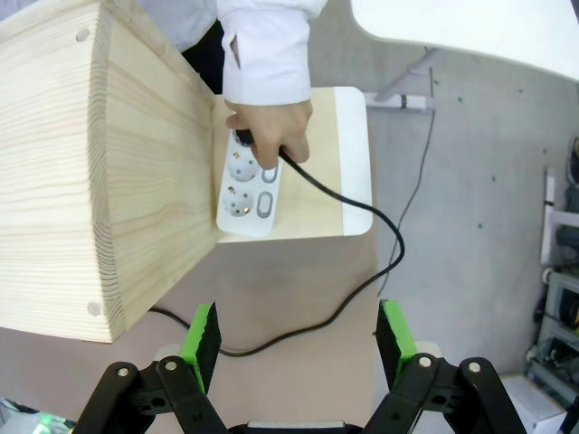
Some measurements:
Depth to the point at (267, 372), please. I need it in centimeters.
The camera is 51.1 centimeters from the point at (267, 372).

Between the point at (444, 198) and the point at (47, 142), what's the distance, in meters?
Straight line: 1.516 meters.

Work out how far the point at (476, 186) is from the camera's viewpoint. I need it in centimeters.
About 138.9 centimeters.

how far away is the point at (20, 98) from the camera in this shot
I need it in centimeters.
Looks like 12.3 centimeters.

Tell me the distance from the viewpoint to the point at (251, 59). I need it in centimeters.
It's 25.2 centimeters away.

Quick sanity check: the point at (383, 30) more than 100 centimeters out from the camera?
no

